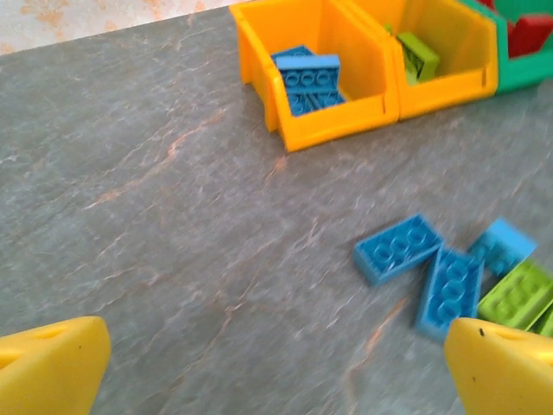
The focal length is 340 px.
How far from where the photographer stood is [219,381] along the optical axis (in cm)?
22.7

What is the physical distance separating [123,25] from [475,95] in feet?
1.622

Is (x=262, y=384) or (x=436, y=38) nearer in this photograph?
(x=262, y=384)

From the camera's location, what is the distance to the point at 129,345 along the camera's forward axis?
9.48 inches

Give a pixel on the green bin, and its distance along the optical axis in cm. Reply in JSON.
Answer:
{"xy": [519, 79], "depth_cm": 36.2}

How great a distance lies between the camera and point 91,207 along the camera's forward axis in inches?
12.25

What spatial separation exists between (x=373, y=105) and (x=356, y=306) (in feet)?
0.624

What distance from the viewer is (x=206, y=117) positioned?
0.381 m

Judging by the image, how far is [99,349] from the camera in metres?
0.090

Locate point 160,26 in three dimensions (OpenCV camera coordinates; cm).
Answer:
(-16.6, -27.0, 50.1)

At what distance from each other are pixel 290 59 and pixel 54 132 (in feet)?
0.876

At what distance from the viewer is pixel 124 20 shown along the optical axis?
0.509 metres

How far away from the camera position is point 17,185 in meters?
0.326

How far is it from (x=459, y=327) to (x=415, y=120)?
13.13 inches

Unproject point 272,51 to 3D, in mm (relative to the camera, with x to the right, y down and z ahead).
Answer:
(0, -192, 415)

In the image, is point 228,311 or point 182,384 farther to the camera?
point 228,311

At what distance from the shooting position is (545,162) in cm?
33.8

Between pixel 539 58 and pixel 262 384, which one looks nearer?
pixel 262 384
